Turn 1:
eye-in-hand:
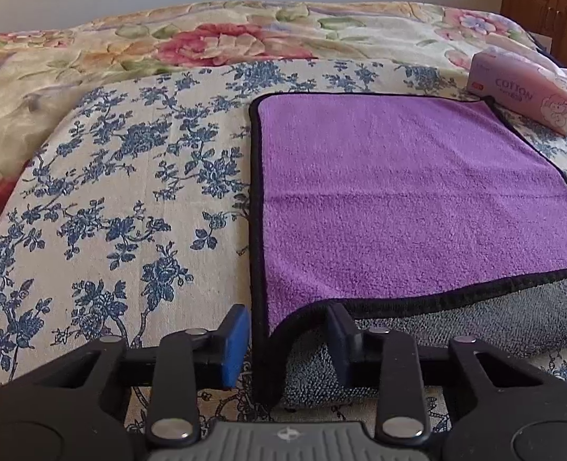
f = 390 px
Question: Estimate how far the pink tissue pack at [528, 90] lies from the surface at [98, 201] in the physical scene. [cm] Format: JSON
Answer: {"answer_cm": 48.1}

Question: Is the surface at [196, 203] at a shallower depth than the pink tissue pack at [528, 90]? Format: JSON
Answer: {"answer": true}

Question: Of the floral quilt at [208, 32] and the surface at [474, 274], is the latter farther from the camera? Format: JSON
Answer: {"answer": false}

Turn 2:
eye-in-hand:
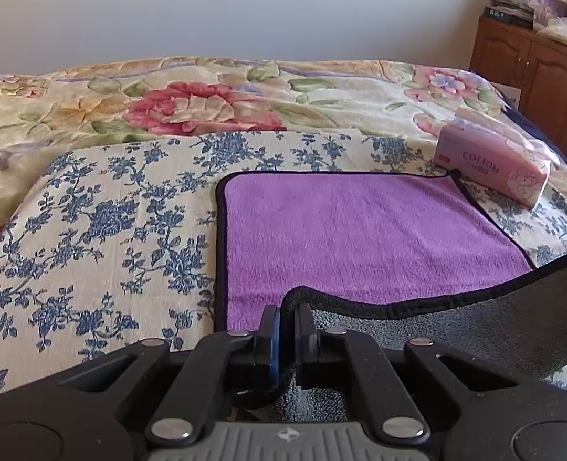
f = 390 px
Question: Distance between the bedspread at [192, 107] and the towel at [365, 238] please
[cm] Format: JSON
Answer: {"answer_cm": 44.3}

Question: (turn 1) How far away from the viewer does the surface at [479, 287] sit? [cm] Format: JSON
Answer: {"answer_cm": 19.2}

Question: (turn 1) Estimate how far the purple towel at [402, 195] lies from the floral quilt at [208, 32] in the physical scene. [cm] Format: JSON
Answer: {"answer_cm": 56.3}

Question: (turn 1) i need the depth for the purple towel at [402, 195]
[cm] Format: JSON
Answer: {"answer_cm": 27.0}

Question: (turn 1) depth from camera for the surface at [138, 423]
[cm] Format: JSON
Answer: {"answer_cm": 14.2}

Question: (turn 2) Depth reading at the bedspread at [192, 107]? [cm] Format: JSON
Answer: {"answer_cm": 64.4}

